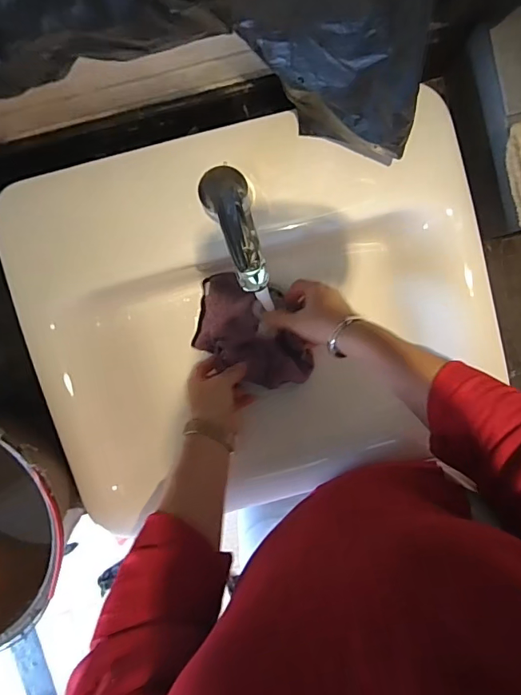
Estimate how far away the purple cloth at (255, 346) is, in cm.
62.1
